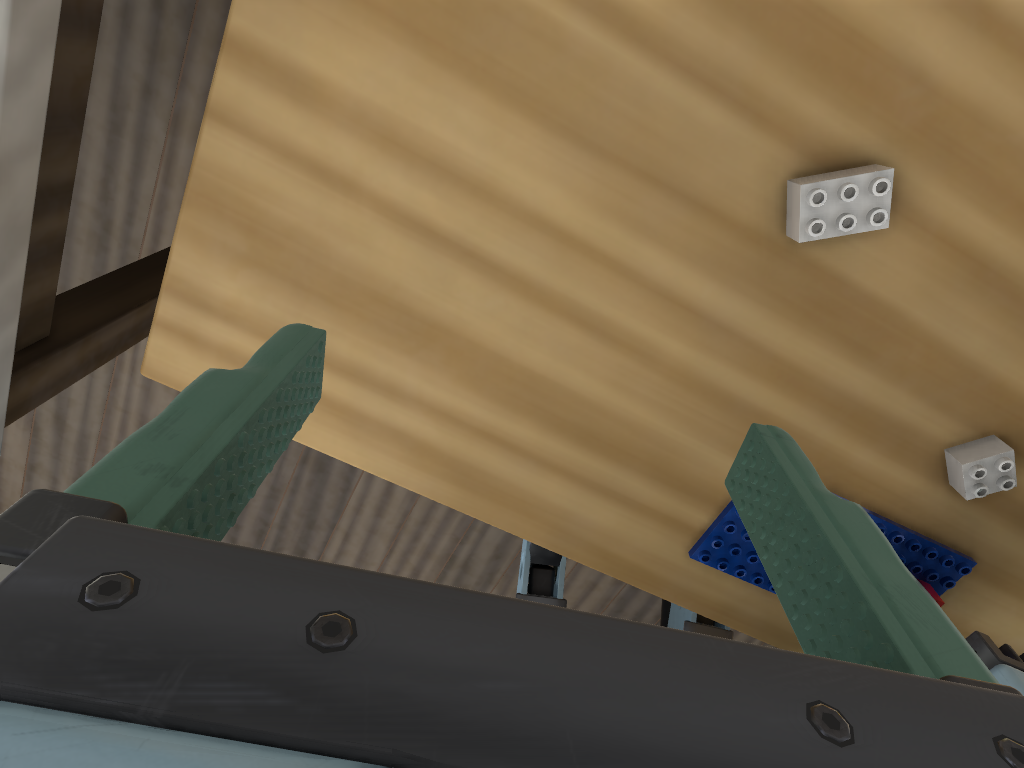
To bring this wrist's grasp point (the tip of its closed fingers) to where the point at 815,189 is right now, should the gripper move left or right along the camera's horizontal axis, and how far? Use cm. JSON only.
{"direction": "right", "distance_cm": 15.6}

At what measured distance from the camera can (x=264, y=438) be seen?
114mm

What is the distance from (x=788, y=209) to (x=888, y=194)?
0.159ft

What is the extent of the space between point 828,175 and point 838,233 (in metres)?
0.032

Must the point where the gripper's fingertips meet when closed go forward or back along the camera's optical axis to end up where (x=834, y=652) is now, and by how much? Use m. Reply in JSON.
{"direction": "back", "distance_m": 0.049}

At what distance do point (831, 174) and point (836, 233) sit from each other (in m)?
0.032

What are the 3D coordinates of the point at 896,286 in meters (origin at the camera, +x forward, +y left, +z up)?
(0.358, -0.233, 0.059)

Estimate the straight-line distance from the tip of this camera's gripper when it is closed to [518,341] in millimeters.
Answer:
233

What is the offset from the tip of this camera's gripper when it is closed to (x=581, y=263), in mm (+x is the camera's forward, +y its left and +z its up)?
(206, -36, 80)

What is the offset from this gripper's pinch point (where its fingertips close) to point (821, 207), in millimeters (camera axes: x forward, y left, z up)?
(168, -162, 103)

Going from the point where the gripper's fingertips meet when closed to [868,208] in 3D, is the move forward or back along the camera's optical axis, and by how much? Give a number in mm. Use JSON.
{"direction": "forward", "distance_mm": 167}

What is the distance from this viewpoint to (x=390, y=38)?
309 millimetres

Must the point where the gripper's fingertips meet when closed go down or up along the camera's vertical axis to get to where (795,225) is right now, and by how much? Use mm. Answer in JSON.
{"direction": "up", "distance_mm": 96}

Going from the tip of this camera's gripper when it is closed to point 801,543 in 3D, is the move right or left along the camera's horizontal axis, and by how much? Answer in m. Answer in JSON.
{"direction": "right", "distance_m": 0.053}

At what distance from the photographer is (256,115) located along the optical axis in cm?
32.8

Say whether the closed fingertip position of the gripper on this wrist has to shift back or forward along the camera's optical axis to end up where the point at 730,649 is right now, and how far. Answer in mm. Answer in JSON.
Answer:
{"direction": "back", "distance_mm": 87}

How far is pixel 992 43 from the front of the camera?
300mm

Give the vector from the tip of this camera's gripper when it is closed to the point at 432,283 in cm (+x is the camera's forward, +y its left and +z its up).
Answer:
(21.5, 5.6, 6.9)

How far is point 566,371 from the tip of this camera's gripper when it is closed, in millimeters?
241

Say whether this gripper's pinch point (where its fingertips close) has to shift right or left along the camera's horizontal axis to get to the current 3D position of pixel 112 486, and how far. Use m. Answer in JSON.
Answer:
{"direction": "left", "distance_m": 0.062}
